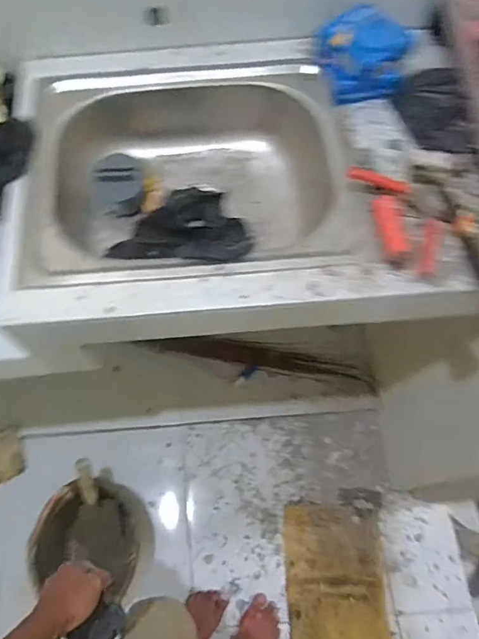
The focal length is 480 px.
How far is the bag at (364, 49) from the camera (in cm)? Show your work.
Endpoints: (314, 43), (413, 43)
Real span ≈ 15.5 cm
Span in pixels = 413 − 314 = 99 px
Depth = focal length × real span ÷ span in pixels = 480 × 15.5 ÷ 99 = 75.2 cm
